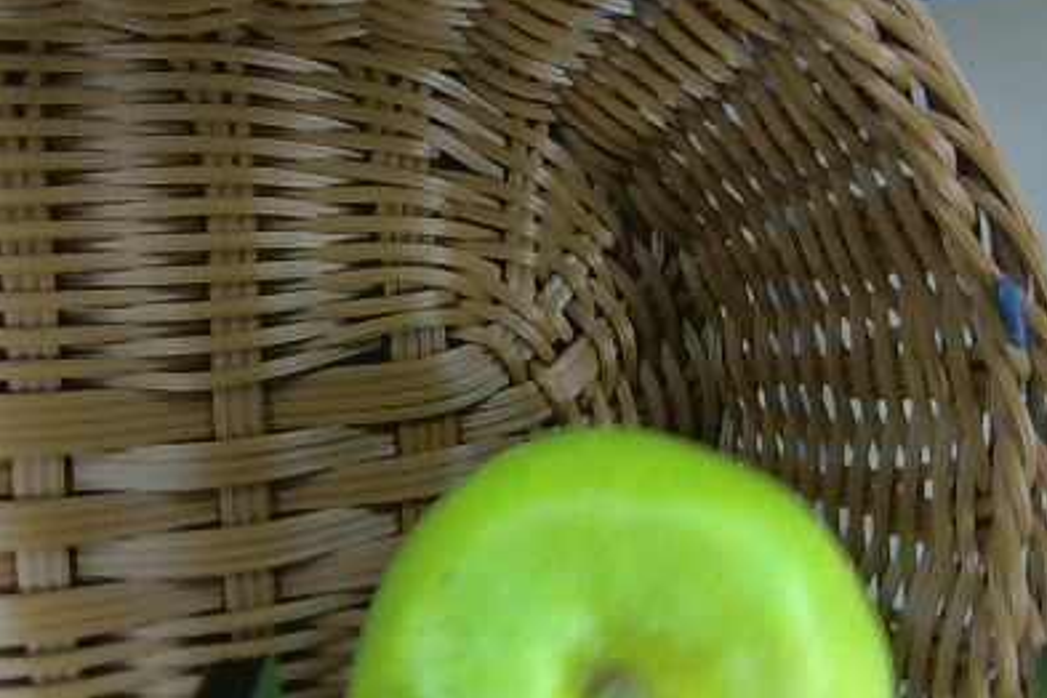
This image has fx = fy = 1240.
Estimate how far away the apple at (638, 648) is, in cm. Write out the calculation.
Physical size ≈ 8.2 cm
Edge pixels: (358, 648), (888, 648)
Size in the image = 888 − 358 = 530 px
Distance from the camera = focal length × physical size ÷ size in the image = 1240 × 8.2 ÷ 530 = 19.2 cm
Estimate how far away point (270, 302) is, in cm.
21.3
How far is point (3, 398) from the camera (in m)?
0.204
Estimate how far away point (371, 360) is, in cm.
22.2
